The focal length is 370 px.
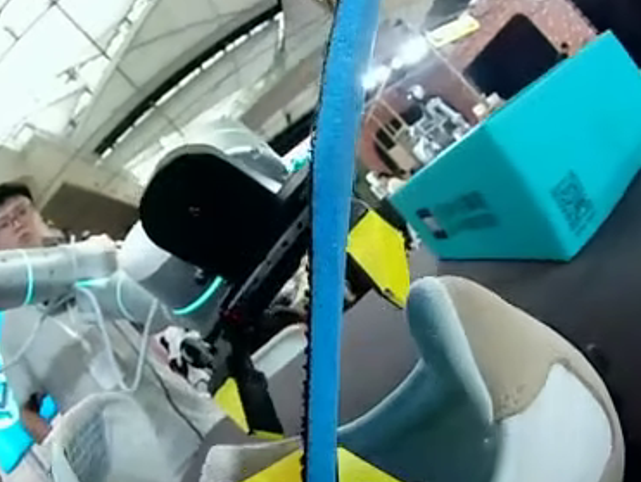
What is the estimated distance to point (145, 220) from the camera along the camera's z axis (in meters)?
0.196

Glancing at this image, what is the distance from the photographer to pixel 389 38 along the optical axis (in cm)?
584.2

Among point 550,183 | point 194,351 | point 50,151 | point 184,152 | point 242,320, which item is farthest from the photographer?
point 50,151

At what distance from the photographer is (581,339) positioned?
183mm

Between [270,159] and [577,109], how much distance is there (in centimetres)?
29.9

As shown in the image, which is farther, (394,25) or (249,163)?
(394,25)

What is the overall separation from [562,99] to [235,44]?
6703 mm

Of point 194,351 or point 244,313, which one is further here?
point 194,351

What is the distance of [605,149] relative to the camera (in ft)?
0.906

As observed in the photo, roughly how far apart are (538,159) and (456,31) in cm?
642.8

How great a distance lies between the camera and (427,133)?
4.481 metres

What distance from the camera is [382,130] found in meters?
6.224

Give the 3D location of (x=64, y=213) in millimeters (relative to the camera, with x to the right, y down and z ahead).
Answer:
(-4315, -711, 5114)

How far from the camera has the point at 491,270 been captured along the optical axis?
0.396 meters

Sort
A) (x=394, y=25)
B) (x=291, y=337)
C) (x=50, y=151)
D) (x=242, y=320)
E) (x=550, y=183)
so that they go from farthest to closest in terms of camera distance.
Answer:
1. (x=394, y=25)
2. (x=50, y=151)
3. (x=291, y=337)
4. (x=550, y=183)
5. (x=242, y=320)

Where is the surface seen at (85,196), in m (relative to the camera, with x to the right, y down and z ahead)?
(-4.025, -0.987, 5.365)

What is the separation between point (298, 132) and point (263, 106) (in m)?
0.865

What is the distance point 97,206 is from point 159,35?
3.167 m

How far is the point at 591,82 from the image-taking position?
0.922 feet

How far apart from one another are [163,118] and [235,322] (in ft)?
21.991

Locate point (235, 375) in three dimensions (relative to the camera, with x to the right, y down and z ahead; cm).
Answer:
(-4.4, 6.8, 17.5)

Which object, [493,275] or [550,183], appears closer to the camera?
[550,183]

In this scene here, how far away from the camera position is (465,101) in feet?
18.080
